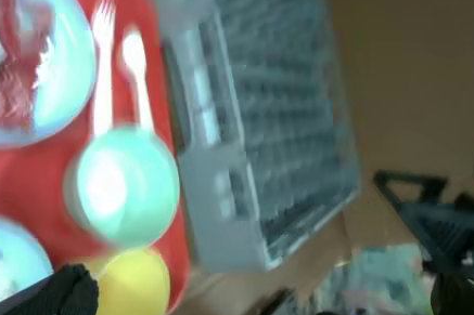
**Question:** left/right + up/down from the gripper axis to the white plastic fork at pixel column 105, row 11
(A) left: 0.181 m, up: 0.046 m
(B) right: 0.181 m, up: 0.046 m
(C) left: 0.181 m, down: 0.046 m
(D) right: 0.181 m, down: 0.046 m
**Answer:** (A) left: 0.181 m, up: 0.046 m

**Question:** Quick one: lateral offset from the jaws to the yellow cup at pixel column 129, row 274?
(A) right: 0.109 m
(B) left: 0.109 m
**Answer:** (B) left: 0.109 m

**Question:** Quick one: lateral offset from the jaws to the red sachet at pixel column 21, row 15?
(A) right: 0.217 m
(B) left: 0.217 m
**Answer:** (B) left: 0.217 m

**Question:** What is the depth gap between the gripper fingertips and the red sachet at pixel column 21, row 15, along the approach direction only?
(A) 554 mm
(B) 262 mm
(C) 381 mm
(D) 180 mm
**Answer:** (B) 262 mm

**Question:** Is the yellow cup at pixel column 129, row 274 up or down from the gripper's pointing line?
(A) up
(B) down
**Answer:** (B) down

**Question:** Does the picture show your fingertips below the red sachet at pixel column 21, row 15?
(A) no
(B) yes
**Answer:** (B) yes

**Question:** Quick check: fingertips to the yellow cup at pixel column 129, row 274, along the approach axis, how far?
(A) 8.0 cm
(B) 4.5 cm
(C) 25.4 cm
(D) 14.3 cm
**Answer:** (D) 14.3 cm

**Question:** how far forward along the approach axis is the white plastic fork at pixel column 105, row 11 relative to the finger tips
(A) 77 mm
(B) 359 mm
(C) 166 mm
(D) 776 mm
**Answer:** (B) 359 mm

